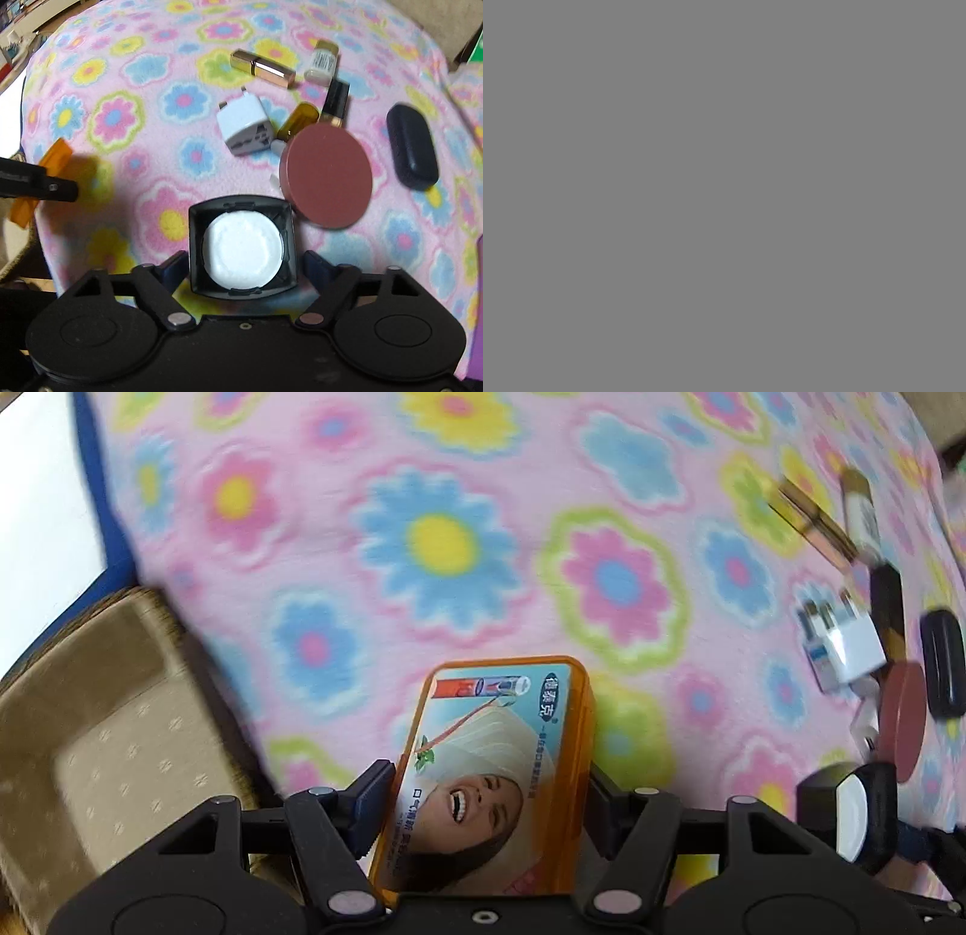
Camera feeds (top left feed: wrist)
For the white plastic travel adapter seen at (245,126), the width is 3.4 centimeters.
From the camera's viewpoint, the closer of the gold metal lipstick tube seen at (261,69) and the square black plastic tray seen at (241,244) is the square black plastic tray.
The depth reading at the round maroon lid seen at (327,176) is 14.3 centimeters.
